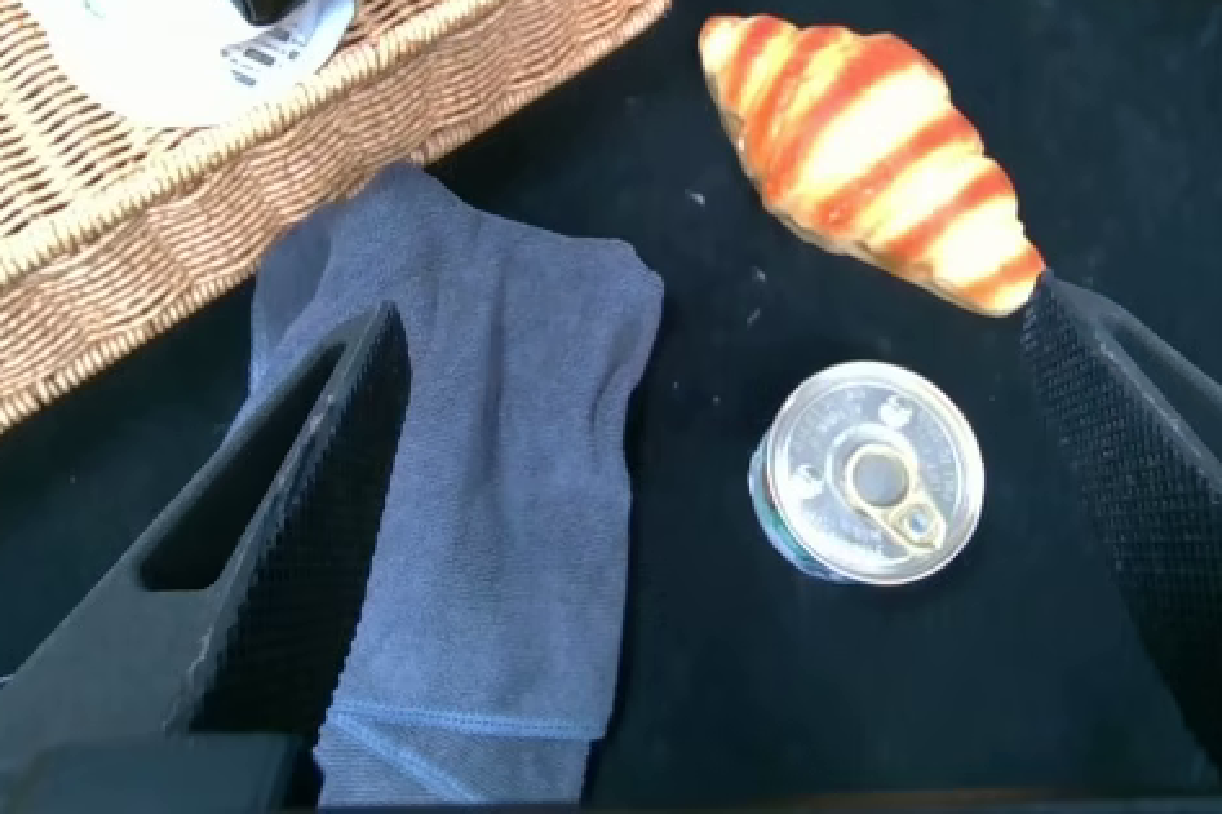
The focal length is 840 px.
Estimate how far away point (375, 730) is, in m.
0.235
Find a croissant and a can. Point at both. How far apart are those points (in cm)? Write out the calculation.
Croissant: pixel (874, 171), depth ≈ 28.3 cm
Can: pixel (866, 469), depth ≈ 24.9 cm
Gap across the image ≈ 9.6 cm
Depth gap = 28.3 - 24.9 = 3.4 cm
Total distance = sqrt(gap across the image^2 + depth gap^2) = sqrt(9.6^2 + 3.4^2) = 10.2 cm
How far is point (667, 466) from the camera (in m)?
0.276
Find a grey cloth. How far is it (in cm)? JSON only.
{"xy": [471, 701], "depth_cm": 23.5}
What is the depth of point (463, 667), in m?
0.236
